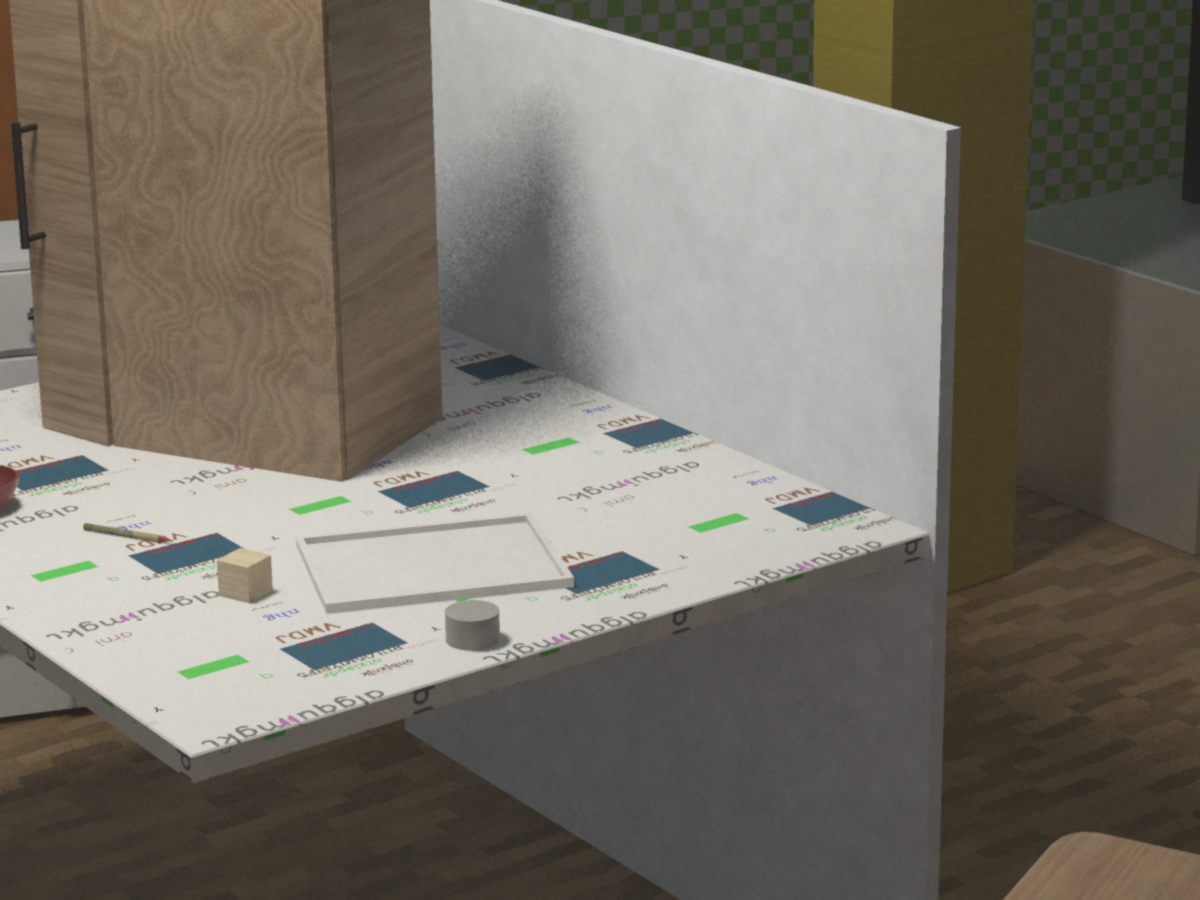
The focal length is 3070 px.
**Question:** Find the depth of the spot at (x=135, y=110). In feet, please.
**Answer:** 11.5

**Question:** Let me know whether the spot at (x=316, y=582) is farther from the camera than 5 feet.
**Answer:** yes

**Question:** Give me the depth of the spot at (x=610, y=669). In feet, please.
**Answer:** 13.0

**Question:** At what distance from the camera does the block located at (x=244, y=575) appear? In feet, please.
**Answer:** 10.5

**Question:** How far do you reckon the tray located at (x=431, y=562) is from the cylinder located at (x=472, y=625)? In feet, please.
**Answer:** 0.8

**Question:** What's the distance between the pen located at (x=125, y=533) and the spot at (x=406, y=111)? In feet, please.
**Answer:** 2.0

